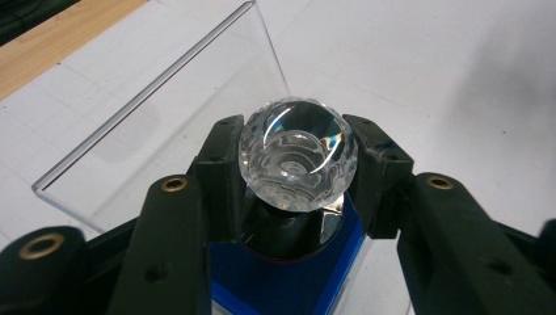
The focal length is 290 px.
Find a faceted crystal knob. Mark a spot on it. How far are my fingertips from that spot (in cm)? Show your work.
Where the fingertips would meet: at (290, 145), depth ≈ 10.8 cm
Faceted crystal knob: at (298, 146), depth ≈ 8.1 cm
Ahead = object depth - fingertip depth = 8.1 - 10.8 = -2.7 cm
Right of the fingertips ≈ 0.1 cm
Down from the fingertips ≈ 0.1 cm
Distance = √(ahead² + right² + down²) = √((-2.7)² + 0.1² + 0.1²) = 2.7 cm
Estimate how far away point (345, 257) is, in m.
0.16
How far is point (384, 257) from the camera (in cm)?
17.7
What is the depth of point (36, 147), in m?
0.21
